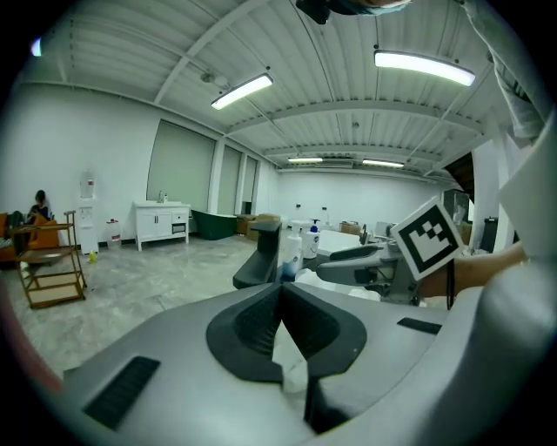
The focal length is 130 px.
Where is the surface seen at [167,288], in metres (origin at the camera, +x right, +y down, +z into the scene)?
(-1.179, 0.734, 1.051)

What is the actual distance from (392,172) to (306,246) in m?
5.025

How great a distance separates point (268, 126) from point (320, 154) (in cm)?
209.3

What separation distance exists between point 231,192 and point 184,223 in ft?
6.328

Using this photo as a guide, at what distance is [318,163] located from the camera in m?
4.500

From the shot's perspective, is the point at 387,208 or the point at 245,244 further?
the point at 387,208

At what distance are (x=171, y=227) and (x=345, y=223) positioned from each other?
15.459ft

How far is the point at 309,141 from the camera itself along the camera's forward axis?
3401mm

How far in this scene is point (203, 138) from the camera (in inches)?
108.47

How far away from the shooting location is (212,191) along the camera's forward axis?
10.506 feet

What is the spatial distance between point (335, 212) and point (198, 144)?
4941 millimetres

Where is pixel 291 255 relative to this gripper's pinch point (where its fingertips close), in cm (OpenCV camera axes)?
(2.6, 4.9, 25.5)

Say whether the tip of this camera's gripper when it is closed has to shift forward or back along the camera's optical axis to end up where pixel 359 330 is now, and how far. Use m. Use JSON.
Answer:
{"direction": "back", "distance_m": 0.067}

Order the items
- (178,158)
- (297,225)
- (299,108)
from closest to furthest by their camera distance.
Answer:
(297,225), (299,108), (178,158)

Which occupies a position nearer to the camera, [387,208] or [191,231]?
[191,231]

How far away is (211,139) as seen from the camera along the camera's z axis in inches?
115.94

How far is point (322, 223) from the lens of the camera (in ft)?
16.802

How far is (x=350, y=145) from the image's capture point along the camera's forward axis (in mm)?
3082

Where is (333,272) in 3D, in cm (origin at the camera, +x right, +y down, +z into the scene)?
(7.7, 7.4, 17.1)

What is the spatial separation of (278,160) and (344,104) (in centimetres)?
368.3

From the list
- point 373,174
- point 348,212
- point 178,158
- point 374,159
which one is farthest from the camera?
point 348,212

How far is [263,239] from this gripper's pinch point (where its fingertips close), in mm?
144

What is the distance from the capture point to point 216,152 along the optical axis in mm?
3079

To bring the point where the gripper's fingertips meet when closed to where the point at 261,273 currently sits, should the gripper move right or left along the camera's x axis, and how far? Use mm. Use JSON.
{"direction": "left", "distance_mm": 33}

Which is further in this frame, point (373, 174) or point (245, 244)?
point (373, 174)

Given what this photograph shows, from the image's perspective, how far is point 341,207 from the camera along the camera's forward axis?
4736 mm

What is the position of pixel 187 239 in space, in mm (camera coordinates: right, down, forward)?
(-1864, 418, 2358)
